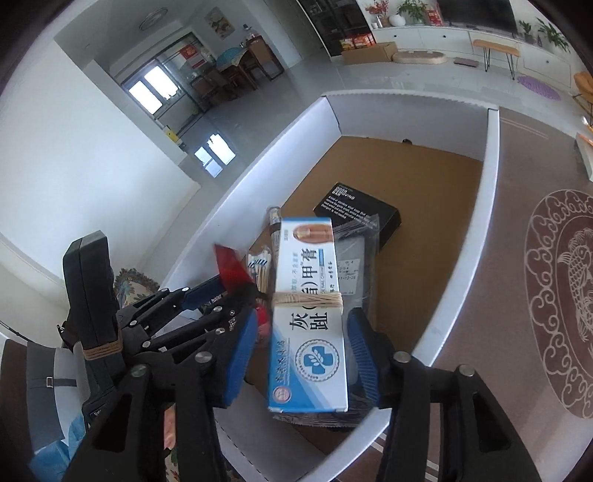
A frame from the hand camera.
The spot at (280,257) lies at roughly 5.7 in from the camera.
The segment joining the spot at (176,123) and the spot at (212,71) has a length of 51.9 in.
The spot at (212,71) is farther from the camera than the spot at (319,265) by 113.3 in.
